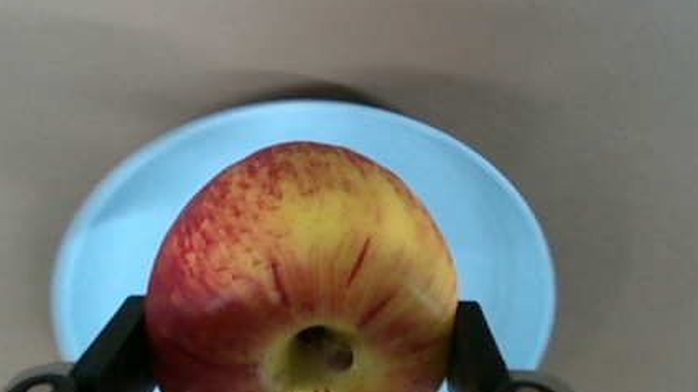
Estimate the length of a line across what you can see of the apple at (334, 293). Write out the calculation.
Real size ≈ 6.4 cm
Edges: (159, 381), (443, 239)
Size in pixels = sqrt((443 - 159)^2 + (381 - 239)^2) = 318 px
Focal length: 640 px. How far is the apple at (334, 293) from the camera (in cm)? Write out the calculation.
Depth = focal length * real size / size in pixels = 640 * 6.4 / 318 = 12.9 cm
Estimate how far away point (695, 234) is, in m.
0.279
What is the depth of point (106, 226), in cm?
24.4
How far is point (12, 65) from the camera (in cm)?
23.2
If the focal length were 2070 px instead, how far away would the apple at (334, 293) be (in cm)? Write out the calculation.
Depth = focal length * real size / size in pixels = 2070 * 6.4 / 318 = 41.7 cm
